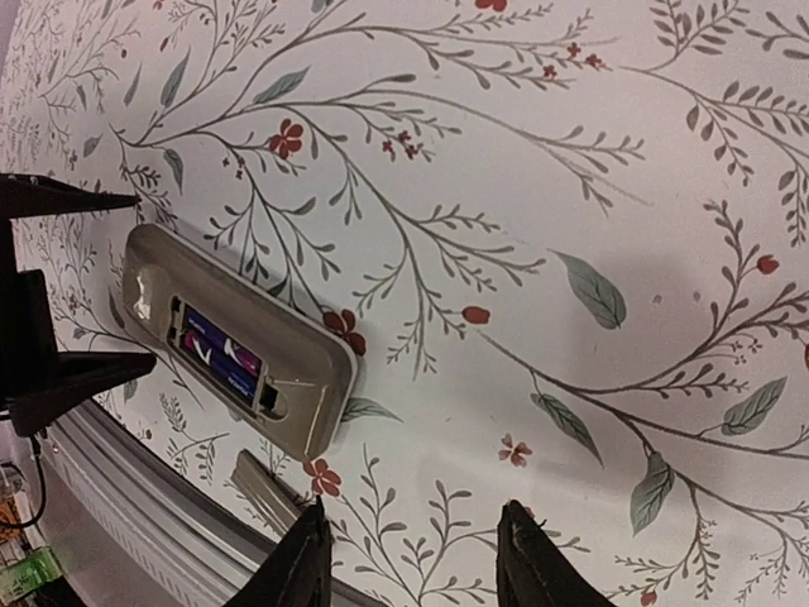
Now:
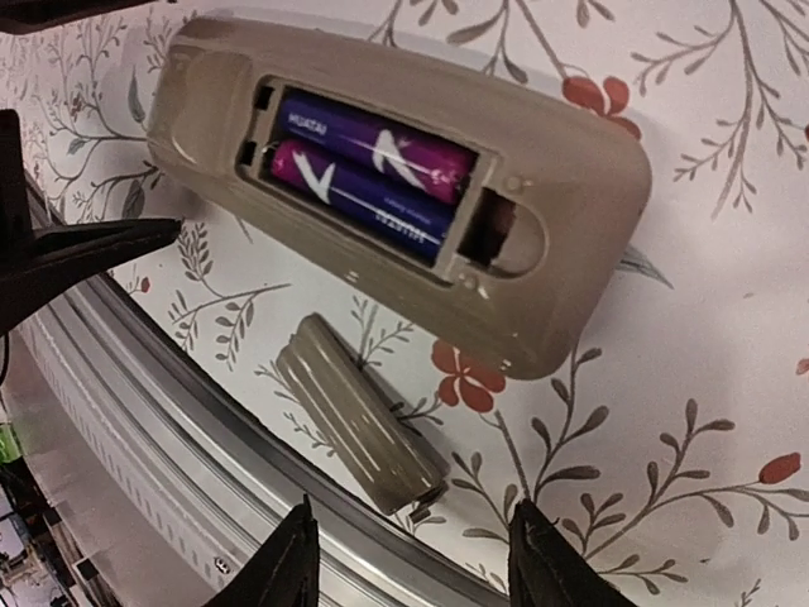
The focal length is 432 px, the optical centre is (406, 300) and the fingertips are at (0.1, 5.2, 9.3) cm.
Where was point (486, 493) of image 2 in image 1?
[355, 543]
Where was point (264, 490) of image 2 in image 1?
[245, 558]
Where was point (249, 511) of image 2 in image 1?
[238, 574]
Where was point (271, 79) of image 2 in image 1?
[178, 297]
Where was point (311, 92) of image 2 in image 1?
[197, 312]
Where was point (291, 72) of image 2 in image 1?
[187, 298]
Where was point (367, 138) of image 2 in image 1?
[222, 340]
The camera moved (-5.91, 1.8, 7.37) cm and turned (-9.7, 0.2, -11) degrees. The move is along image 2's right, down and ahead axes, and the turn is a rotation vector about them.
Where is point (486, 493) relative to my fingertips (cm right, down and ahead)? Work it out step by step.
In image 1: (355, 543)
Lens distortion: too large to triangulate
Depth by eye ≈ 10.3 cm
Right of the camera ≈ 2.1 cm
Down from the camera ≈ 5.0 cm
From the fingertips = (right, down, depth) - fingertips = (2.1, 5.0, 10.3) - (0.1, 5.2, 9.3) = (2.0, -0.2, 1.0) cm
Is that point where the fingertips would close? maybe
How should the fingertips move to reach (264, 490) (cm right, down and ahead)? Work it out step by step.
In image 1: (245, 558)
Lens distortion: too large to triangulate
Depth by eye ≈ 14.5 cm
Right of the camera ≈ -5.3 cm
Down from the camera ≈ 7.1 cm
From the fingertips = (right, down, depth) - fingertips = (-5.3, 7.1, 14.5) - (0.1, 5.2, 9.3) = (-5.4, 1.9, 5.2) cm
Is that point where the fingertips would close? no
